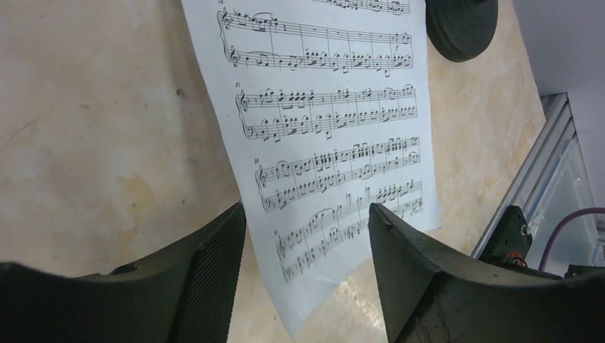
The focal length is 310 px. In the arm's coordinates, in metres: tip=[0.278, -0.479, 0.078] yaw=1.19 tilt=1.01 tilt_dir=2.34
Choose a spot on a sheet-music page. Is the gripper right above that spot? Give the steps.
Sheet-music page: at (314, 63)
Spot straight below the gripper: (263, 203)
Error right in the picture ≈ 0.037 m
Error up in the picture ≈ 0.094 m
Picture right, in the arm's axes = (cos(yaw), sin(yaw)) = (cos(1.19), sin(1.19)) = (0.372, 0.928)
Picture up, in the arm's axes = (-sin(yaw), cos(yaw)) = (-0.928, 0.372)
Move = error right * picture right + error up * picture up = 0.037 * (0.372, 0.928) + 0.094 * (-0.928, 0.372) = (-0.073, 0.069) m
New position = tip + move = (0.278, -0.479) + (-0.073, 0.069) = (0.205, -0.410) m
Length of the move = sqrt((-0.073)^2 + 0.069^2) = 0.100 m
Lined up (within 0.02 m)? 0.100 >= 0.02, so no
